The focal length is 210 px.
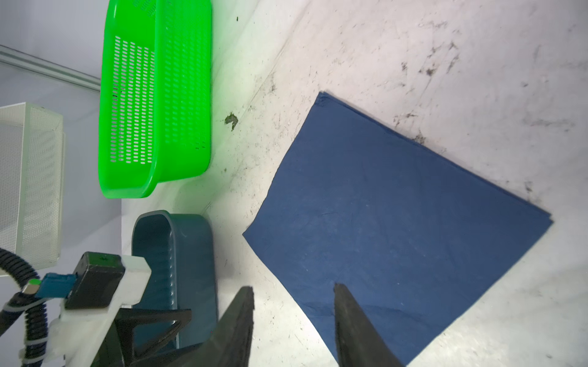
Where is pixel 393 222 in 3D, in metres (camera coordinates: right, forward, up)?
(0.089, 0.179, -0.036)

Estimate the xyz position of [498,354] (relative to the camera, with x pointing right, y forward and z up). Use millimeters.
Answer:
(142, 140, -113)

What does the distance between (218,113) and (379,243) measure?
0.980 ft

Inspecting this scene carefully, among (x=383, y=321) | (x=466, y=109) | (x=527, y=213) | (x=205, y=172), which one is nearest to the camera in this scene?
(x=527, y=213)

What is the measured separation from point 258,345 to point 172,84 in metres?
0.345

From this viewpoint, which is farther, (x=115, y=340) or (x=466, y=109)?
(x=115, y=340)

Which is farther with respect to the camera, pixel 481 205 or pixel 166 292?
pixel 166 292

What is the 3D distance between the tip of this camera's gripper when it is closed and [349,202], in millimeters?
126

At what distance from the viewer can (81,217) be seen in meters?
0.573

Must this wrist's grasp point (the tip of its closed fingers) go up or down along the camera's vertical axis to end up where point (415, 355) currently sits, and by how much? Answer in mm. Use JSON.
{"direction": "down", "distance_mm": 82}

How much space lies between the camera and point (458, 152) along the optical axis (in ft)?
0.519

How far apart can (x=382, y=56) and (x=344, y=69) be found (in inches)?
1.43

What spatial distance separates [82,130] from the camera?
602 mm

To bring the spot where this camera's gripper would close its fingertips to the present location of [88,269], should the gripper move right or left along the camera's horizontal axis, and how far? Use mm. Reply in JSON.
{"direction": "left", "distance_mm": 147}

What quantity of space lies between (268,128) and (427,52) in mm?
182

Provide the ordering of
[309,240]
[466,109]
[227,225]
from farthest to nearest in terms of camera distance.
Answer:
[227,225] → [309,240] → [466,109]

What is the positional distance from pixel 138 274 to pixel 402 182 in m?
0.234

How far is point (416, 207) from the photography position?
169 mm

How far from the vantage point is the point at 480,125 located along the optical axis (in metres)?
0.151

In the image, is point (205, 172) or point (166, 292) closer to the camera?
point (205, 172)

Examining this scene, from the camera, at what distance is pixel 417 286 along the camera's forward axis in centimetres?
16.5

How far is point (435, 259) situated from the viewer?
160 millimetres

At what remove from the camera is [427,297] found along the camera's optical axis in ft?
0.527

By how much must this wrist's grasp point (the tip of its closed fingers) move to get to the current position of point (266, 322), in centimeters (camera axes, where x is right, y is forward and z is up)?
(-2.9, 16.7, -12.2)

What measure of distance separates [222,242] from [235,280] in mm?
57

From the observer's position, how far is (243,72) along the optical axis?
31.0 cm

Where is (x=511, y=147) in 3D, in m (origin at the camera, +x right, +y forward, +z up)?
(0.152, 0.142, 0.019)
